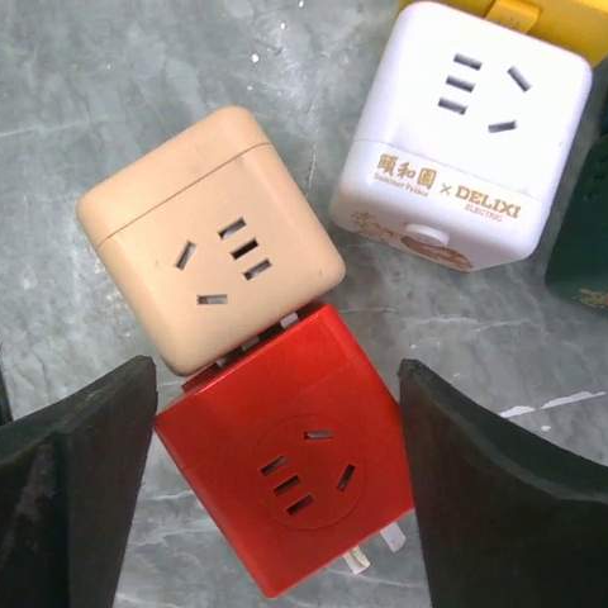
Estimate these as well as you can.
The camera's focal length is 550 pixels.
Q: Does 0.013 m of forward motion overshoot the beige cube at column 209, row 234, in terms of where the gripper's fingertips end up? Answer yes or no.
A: no
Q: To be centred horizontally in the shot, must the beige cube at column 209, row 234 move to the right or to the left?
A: right
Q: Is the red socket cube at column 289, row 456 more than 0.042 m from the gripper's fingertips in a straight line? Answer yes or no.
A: no
